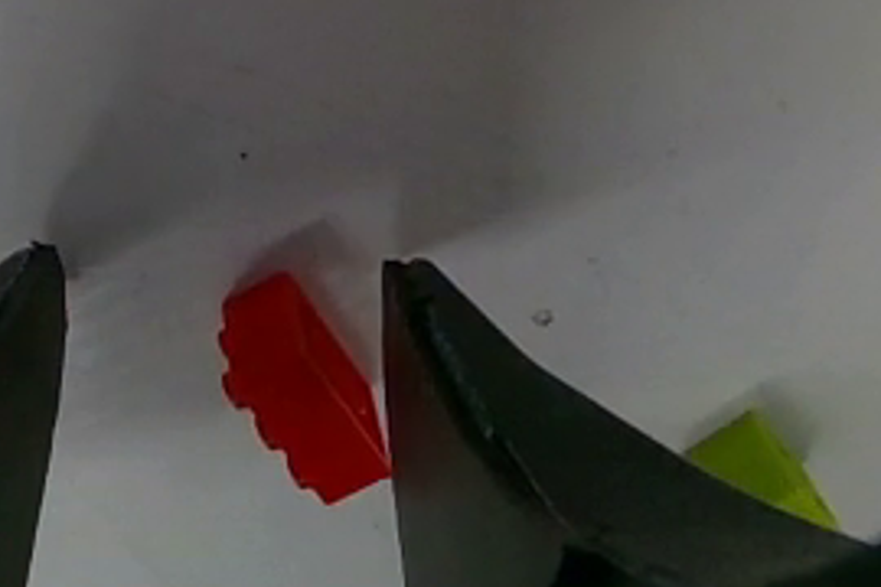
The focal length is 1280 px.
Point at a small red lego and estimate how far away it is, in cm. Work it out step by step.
Pixel: (292, 376)
Endpoints: (232, 295), (365, 485)
Span in the image = √((365 − 232)² + (485 − 295)²) = 232 px
True span ≈ 2.8 cm
Depth = focal length × true span / span in the image = 1280 × 2.8 / 232 = 15.4 cm
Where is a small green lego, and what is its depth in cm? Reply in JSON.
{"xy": [742, 454], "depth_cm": 17.6}
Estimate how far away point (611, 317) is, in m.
0.168
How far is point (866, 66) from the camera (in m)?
0.153
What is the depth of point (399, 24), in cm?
14.4
